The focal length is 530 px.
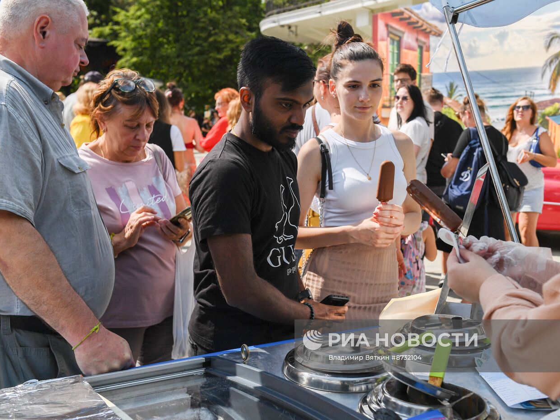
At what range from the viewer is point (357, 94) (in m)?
2.44

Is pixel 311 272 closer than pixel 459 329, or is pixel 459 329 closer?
pixel 459 329

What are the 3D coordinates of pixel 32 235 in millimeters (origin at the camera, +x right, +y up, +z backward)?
(-670, -70, -1467)

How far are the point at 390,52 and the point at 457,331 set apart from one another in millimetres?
12507

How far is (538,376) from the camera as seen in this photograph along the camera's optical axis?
877mm

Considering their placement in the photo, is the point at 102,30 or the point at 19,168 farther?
the point at 102,30

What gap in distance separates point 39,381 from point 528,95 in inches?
320

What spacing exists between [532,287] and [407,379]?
0.35m

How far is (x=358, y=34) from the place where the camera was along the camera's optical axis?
279cm

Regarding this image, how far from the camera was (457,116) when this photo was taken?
27.0ft

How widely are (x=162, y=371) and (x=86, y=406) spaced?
269 millimetres

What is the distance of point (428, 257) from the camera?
4824 mm

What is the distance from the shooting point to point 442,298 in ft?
4.35

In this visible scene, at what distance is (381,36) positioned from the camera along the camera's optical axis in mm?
12922

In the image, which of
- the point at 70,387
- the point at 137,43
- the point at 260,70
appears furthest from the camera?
the point at 137,43

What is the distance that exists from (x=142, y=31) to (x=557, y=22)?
18568 millimetres

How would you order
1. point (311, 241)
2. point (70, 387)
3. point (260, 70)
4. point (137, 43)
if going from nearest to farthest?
point (70, 387) → point (260, 70) → point (311, 241) → point (137, 43)

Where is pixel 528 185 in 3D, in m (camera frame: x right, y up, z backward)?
(2.47, 0.25, -5.26)

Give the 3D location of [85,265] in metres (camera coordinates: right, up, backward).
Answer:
(-0.59, -0.17, -1.64)

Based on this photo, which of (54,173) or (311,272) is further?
(311,272)

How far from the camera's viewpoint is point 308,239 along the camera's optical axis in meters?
2.31

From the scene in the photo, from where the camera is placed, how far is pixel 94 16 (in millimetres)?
26809

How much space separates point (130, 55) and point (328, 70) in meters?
21.4
